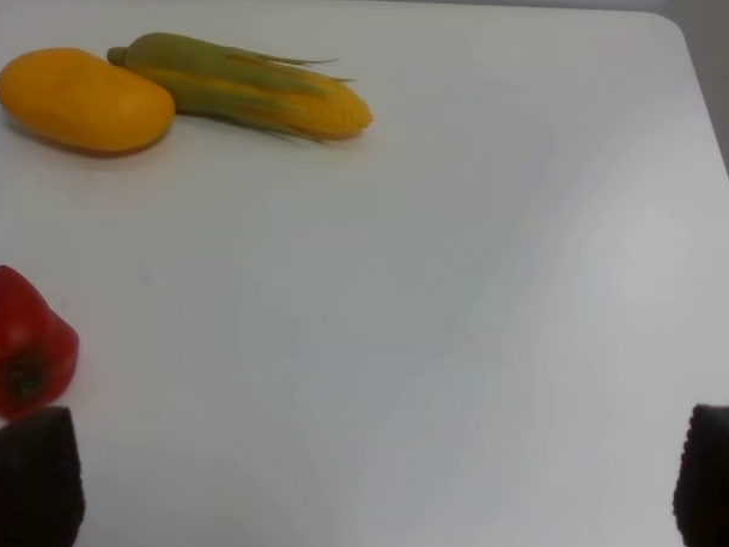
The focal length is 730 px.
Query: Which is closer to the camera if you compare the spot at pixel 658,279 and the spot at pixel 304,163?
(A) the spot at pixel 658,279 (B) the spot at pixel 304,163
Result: (A) the spot at pixel 658,279
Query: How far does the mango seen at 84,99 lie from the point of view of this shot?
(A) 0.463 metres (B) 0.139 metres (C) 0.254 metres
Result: (A) 0.463 metres
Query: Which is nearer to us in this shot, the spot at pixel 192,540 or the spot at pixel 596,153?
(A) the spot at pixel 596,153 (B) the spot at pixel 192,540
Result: (B) the spot at pixel 192,540
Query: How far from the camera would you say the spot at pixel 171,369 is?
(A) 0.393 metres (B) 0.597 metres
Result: (A) 0.393 metres
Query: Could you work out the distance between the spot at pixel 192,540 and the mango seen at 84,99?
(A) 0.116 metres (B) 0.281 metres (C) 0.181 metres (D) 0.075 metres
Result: (B) 0.281 metres
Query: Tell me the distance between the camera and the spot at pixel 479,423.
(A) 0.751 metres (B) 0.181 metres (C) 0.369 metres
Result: (C) 0.369 metres
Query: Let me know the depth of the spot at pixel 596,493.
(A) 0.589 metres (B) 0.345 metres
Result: (B) 0.345 metres
